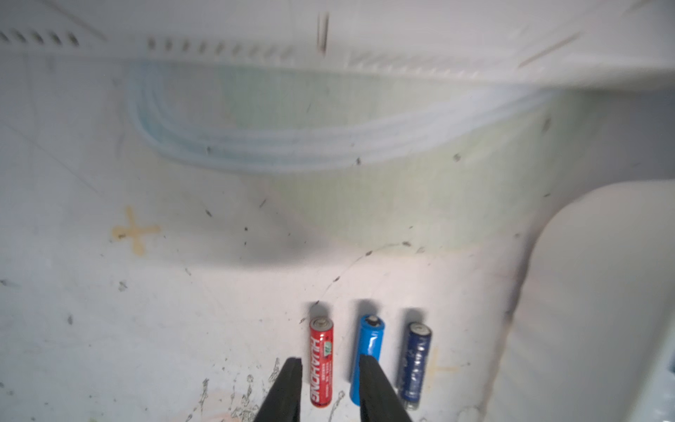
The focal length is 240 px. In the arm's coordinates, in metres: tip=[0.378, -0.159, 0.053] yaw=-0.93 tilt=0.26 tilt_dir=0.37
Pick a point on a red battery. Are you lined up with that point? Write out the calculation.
Red battery: at (320, 324)
Going straight down, the gripper lands at: (326, 301)
Error right in the image ≈ -0.004 m
Error up in the image ≈ -0.008 m
Image right, in the arm's axes = (cos(yaw), sin(yaw)) = (cos(-0.93), sin(-0.93)) = (0.598, -0.802)
Image up, in the arm's axes = (-sin(yaw), cos(yaw)) = (0.802, 0.598)
Move = error right * image right + error up * image up = -0.004 * (0.598, -0.802) + (-0.008) * (0.802, 0.598) = (-0.009, -0.002) m
New position = tip + move = (0.378, -0.159) + (-0.009, -0.002) = (0.369, -0.161) m
Distance to move = sqrt((-0.009)^2 + (-0.002)^2) = 0.009 m
Lined up (within 0.02 m)? 0.009 < 0.02, so yes
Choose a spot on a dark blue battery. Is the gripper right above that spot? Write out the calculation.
Dark blue battery: at (418, 339)
Going straight down, the gripper lands at: (326, 301)
Error right in the image ≈ 0.051 m
Error up in the image ≈ -0.017 m
Image right, in the arm's axes = (cos(yaw), sin(yaw)) = (cos(-0.93), sin(-0.93)) = (0.598, -0.802)
Image up, in the arm's axes = (-sin(yaw), cos(yaw)) = (0.802, 0.598)
Move = error right * image right + error up * image up = 0.051 * (0.598, -0.802) + (-0.017) * (0.802, 0.598) = (0.017, -0.051) m
New position = tip + move = (0.378, -0.159) + (0.017, -0.051) = (0.395, -0.210) m
Distance to move = sqrt(0.017^2 + (-0.051)^2) = 0.054 m
Lined up (within 0.02 m)? 0.054 >= 0.02, so no
